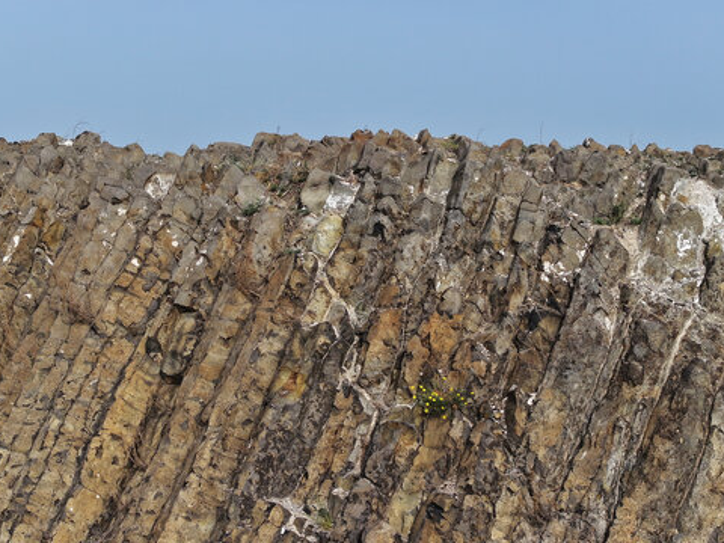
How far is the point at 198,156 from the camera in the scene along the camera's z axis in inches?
833

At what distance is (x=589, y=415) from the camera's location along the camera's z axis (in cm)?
1537

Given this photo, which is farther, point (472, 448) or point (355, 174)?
point (355, 174)

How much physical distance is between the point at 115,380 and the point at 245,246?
4.08 m

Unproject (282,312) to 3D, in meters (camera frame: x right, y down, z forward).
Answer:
(-1.71, 0.90, 16.67)

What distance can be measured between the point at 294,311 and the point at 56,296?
5.66 metres

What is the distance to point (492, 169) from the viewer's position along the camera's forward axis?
717 inches

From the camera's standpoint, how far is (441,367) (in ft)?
52.0

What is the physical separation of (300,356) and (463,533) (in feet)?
15.6

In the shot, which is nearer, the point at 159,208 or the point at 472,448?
the point at 472,448

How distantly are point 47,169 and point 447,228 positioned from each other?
37.2ft

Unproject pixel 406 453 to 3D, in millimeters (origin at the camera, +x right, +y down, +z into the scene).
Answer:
(872, 3567, 15175)

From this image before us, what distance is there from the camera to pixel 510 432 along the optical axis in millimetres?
15231

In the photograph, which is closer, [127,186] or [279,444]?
[279,444]

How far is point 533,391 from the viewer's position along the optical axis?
15.5 metres

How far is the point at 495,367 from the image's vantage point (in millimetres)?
15736

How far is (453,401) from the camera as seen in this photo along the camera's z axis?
608 inches

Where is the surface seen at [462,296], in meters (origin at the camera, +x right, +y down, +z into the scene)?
(2.13, 0.53, 16.43)

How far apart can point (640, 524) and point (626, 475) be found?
896 millimetres

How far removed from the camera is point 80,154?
23.0 meters

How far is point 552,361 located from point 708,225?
4903mm
